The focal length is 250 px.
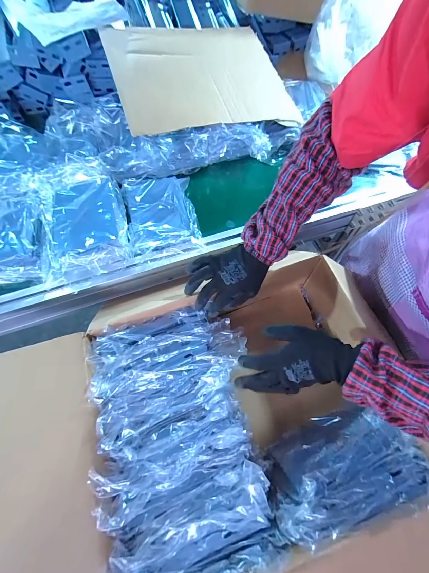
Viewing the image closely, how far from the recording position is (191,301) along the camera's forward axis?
0.459 meters

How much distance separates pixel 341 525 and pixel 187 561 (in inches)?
8.02

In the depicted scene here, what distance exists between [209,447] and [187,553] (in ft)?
0.395

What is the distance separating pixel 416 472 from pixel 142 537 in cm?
38.1

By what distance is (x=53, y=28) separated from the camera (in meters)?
0.683

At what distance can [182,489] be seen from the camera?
35.5cm

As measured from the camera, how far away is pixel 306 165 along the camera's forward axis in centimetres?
35.5

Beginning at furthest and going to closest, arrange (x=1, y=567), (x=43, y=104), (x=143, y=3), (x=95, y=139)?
(x=143, y=3) > (x=43, y=104) > (x=95, y=139) > (x=1, y=567)

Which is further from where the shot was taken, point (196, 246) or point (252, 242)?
point (196, 246)

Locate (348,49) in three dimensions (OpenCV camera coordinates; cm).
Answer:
(40.5, -71.5, 76.1)

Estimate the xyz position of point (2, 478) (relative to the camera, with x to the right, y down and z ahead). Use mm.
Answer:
(-308, 279, 367)

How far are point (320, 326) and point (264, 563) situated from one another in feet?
1.276

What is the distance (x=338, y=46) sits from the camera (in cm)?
77.5

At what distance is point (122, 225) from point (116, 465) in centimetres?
42.1

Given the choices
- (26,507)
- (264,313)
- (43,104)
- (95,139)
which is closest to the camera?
(26,507)

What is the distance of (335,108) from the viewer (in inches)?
12.33

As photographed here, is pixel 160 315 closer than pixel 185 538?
No

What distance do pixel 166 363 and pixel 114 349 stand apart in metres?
0.091

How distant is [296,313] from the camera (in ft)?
1.912

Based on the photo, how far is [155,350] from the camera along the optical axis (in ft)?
1.435

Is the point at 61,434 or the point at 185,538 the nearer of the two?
the point at 185,538

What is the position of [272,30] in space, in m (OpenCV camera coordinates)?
(0.209, -0.925, 0.909)

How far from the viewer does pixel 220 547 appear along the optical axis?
329 mm
